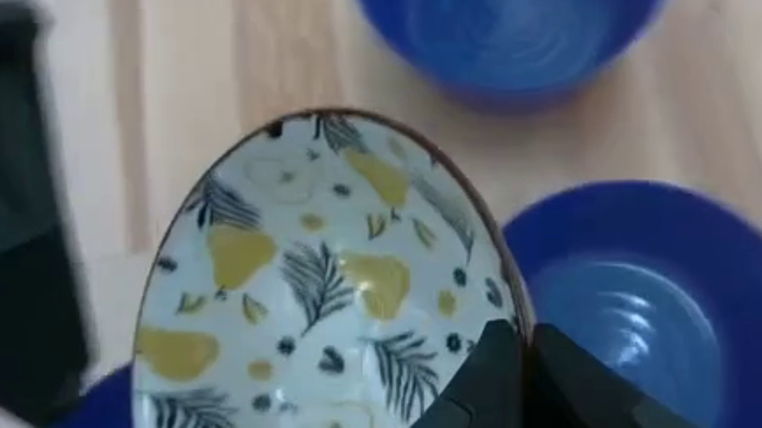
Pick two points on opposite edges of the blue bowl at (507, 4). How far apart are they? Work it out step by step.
Real size ≈ 11.1 cm
Opposite edges: (368, 16), (650, 16)
Size in the image = 650 − 368 = 282 px
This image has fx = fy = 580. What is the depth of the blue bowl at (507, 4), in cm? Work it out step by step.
Distance from the camera = focal length × real size / size in the image = 580 × 11.1 / 282 = 22.8 cm
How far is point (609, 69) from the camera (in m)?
0.244
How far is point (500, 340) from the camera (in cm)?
9.7
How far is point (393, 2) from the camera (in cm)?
24.7
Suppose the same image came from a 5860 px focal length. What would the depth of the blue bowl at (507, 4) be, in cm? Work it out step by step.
Distance from the camera = focal length × real size / size in the image = 5860 × 11.1 / 282 = 230.7 cm
